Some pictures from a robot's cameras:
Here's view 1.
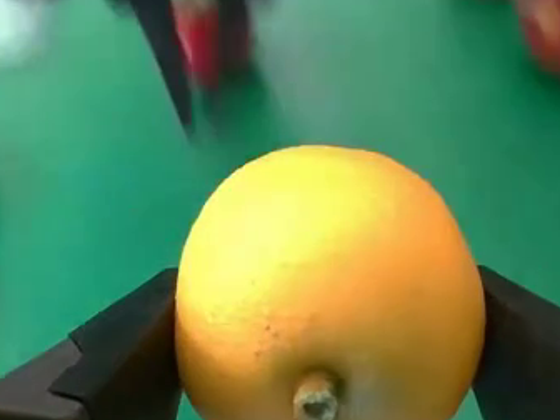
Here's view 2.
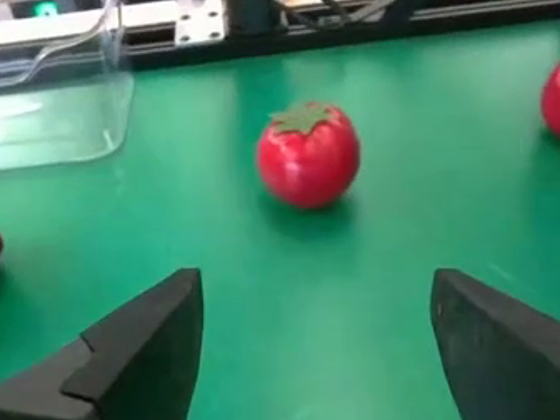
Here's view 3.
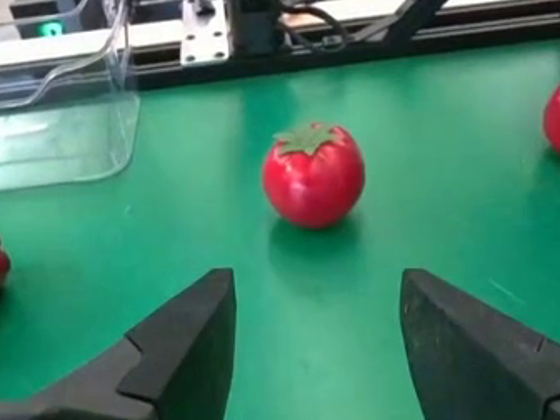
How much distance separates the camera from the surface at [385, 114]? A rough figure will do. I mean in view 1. 14 inches
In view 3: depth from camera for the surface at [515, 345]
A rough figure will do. 3 inches
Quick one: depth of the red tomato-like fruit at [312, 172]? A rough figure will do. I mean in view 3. 13 inches
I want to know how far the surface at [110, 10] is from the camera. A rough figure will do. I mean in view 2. 16 inches
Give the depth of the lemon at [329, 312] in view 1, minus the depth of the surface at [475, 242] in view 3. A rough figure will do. -11 inches
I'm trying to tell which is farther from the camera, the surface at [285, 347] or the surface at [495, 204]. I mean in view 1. the surface at [495, 204]
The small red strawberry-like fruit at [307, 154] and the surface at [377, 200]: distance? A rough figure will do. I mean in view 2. 3 inches
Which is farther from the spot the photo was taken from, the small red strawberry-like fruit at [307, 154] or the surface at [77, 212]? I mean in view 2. the surface at [77, 212]
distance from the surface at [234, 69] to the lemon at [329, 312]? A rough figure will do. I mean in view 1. 13 inches
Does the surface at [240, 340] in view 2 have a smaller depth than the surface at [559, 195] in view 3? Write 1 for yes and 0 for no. 1
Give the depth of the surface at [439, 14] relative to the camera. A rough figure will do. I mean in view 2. 21 inches
